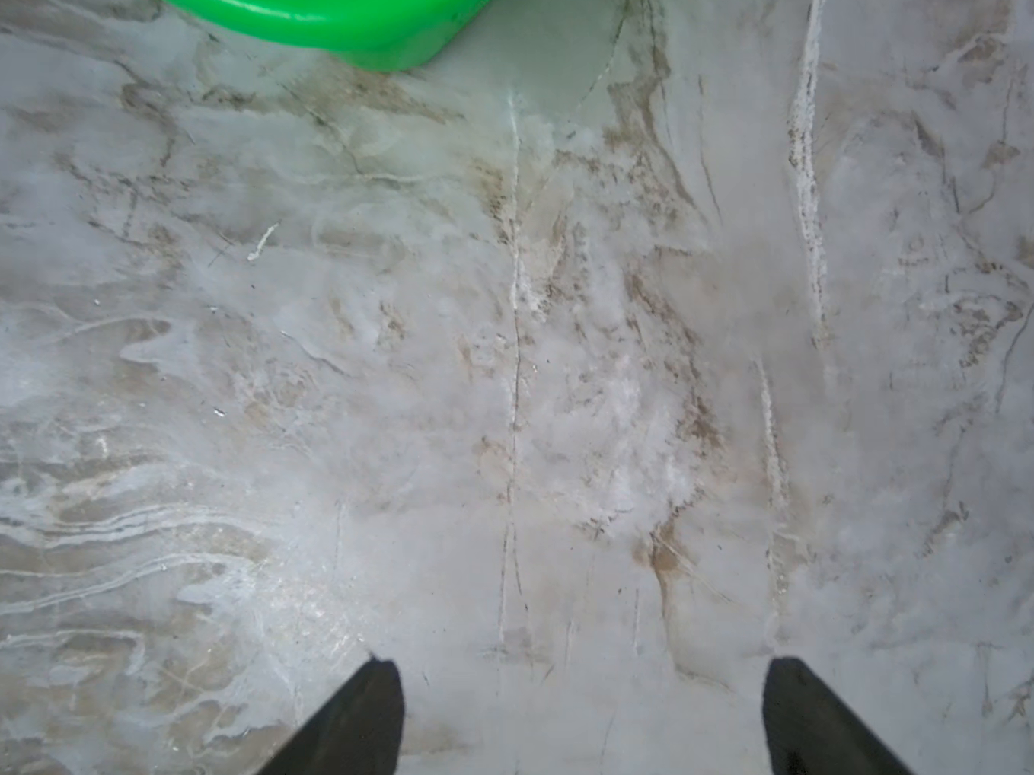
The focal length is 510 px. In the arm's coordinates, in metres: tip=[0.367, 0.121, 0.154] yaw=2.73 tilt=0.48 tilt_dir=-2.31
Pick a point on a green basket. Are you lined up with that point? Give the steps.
Green basket: at (381, 11)
Going straight down, the gripper lands at: (538, 511)
Gap right in the image ~ -0.045 m
Gap up in the image ~ 0.136 m
Image right, in the arm's axes = (cos(yaw), sin(yaw)) = (cos(2.73), sin(2.73)) = (-0.916, 0.400)
Image up, in the arm's axes = (-sin(yaw), cos(yaw)) = (-0.400, -0.916)
Move = gap right * image right + gap up * image up = -0.045 * (-0.916, 0.400) + 0.136 * (-0.400, -0.916) = (-0.013, -0.143) m
Goal = tip + move = (0.367, 0.121) + (-0.013, -0.143) = (0.354, -0.022) m
Distance to move = sqrt((-0.013)**2 + (-0.143)**2) = 0.144 m
Lined up (within 0.02 m)? 0.144 >= 0.02, so no
